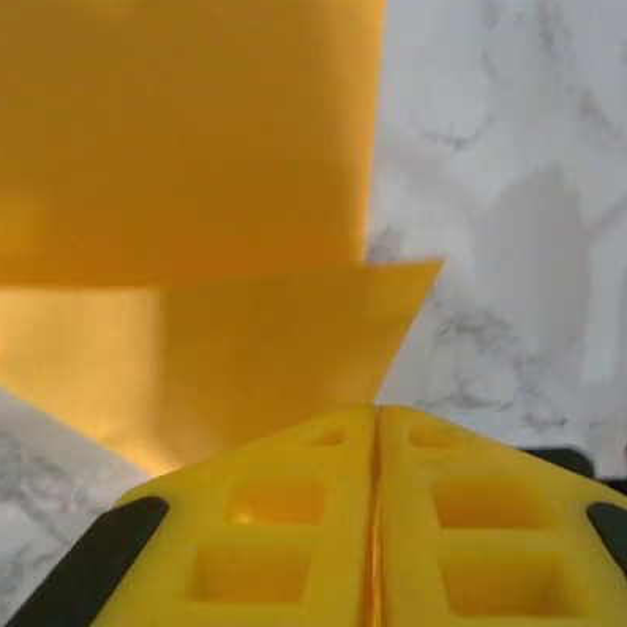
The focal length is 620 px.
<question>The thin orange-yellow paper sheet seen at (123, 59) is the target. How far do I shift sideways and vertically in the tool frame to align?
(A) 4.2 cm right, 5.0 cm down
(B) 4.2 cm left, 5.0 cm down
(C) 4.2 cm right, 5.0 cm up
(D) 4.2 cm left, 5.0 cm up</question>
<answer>D</answer>
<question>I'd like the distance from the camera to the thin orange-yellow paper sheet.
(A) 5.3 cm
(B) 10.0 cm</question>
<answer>B</answer>
